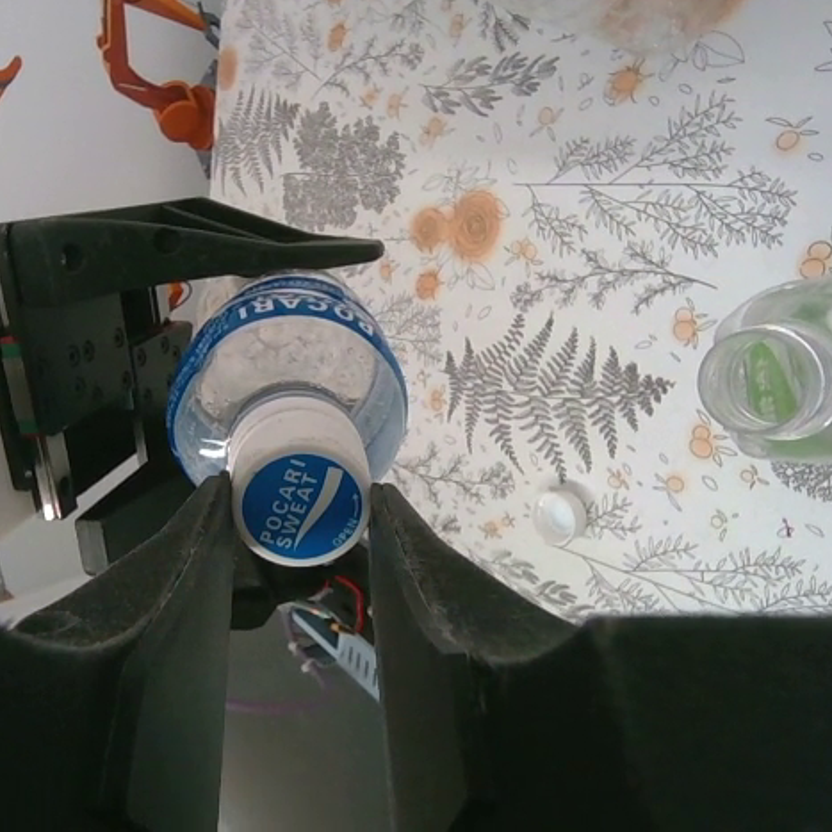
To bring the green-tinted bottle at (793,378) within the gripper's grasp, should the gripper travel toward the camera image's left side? no
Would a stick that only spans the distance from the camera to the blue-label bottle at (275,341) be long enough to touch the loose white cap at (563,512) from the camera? no
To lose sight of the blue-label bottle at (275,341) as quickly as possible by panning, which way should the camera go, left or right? right
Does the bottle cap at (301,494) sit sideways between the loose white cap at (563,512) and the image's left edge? yes
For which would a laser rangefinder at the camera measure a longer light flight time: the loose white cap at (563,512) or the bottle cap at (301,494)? the loose white cap
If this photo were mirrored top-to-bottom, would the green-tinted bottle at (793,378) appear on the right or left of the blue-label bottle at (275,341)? right
